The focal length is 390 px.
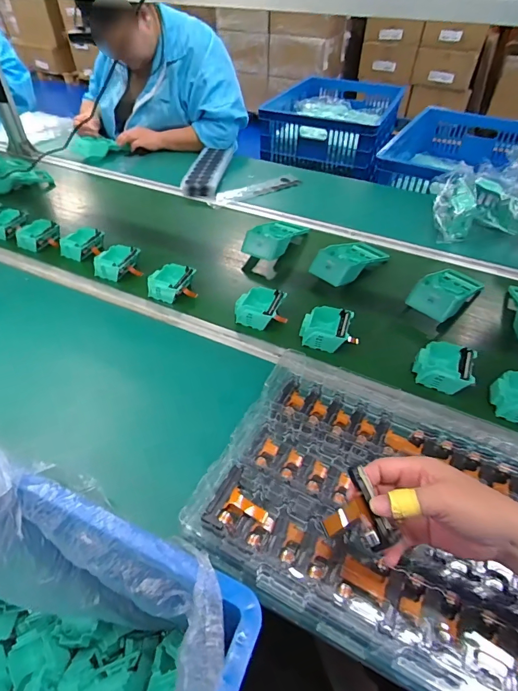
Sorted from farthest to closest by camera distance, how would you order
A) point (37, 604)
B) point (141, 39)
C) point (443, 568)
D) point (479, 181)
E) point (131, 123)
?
point (131, 123), point (141, 39), point (479, 181), point (37, 604), point (443, 568)

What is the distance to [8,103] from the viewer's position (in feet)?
4.02

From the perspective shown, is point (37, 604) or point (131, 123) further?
point (131, 123)

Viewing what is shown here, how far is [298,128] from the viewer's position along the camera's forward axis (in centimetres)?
171.5

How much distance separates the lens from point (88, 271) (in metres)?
0.84

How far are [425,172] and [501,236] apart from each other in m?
0.34

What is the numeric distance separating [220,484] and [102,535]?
0.13 meters

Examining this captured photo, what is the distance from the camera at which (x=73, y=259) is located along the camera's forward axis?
0.86 m

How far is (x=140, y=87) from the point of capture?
4.406 ft

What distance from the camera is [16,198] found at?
1.16 m

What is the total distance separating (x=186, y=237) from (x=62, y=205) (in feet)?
1.37

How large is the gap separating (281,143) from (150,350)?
1.40 metres

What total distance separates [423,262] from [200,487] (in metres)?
0.76

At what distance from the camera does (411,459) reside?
1.145 ft

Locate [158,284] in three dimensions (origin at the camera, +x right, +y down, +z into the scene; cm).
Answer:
(-19.3, -11.7, 74.3)

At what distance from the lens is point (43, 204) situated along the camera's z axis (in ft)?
3.93

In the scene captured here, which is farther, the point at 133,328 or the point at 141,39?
the point at 141,39

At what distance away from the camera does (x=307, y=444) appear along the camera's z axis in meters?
0.49

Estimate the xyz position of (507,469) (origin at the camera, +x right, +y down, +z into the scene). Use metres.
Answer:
(0.298, 0.148, 0.466)

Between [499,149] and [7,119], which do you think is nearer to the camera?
[7,119]

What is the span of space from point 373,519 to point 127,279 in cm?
69.7

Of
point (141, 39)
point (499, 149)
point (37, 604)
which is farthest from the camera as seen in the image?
point (499, 149)

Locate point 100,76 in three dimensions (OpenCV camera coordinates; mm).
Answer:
(-581, -984, 1425)
